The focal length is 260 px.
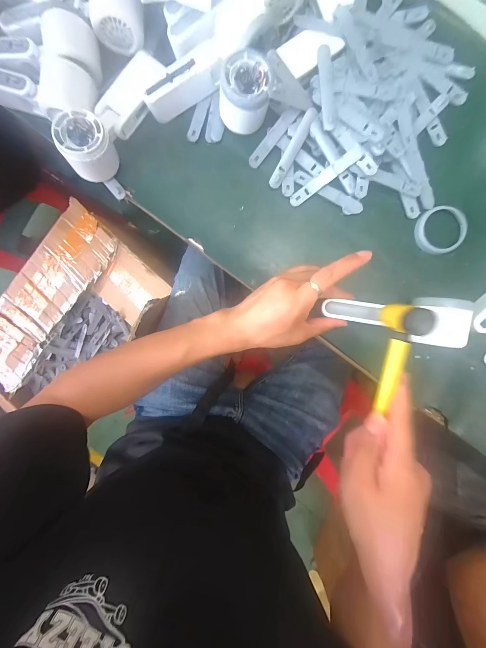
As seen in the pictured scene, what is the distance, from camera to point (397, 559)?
222 millimetres

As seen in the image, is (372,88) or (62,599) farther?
(372,88)

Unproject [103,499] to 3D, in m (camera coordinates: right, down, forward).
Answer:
(-0.148, 0.187, 0.272)

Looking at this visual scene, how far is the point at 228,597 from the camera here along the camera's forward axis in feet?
0.95

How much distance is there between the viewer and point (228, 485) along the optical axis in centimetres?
36.0

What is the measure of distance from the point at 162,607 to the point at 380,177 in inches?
21.00

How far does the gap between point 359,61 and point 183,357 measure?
399mm

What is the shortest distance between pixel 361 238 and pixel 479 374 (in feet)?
0.76

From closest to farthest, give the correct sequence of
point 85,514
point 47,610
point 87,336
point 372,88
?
point 47,610
point 85,514
point 372,88
point 87,336

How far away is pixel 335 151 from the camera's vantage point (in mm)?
311

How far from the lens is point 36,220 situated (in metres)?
0.68

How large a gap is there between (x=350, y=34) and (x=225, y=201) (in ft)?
0.75

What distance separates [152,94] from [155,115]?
0.02 m

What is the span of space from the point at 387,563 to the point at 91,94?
0.58m

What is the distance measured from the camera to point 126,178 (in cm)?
33.9

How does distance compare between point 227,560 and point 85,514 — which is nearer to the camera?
point 85,514

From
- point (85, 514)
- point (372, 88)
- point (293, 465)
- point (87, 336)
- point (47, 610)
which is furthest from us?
point (87, 336)

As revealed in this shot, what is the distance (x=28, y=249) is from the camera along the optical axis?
70.2cm

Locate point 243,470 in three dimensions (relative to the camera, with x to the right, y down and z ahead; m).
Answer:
(0.001, 0.222, 0.388)

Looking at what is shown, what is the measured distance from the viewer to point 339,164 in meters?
0.31

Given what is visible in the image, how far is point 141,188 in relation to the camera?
341 millimetres

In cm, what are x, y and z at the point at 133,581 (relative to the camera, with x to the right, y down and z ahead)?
(-10.8, 25.5, 25.3)
